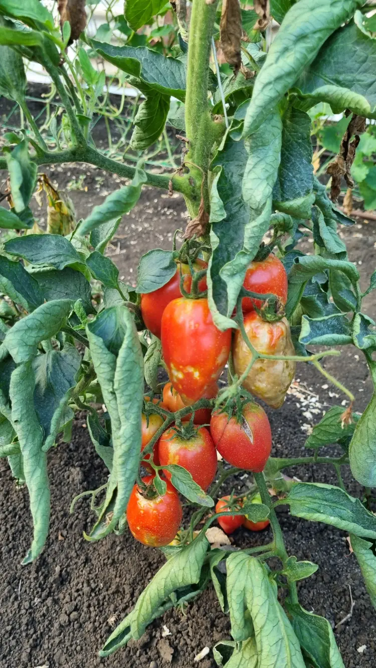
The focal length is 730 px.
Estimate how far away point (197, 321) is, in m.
0.600
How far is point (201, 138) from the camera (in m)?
0.645
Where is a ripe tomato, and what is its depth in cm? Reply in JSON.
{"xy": [192, 348], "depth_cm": 60.5}
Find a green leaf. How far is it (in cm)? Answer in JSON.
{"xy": [118, 404], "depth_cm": 53.2}
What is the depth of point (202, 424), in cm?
74.6
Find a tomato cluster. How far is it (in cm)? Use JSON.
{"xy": [197, 383], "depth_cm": 62.4}
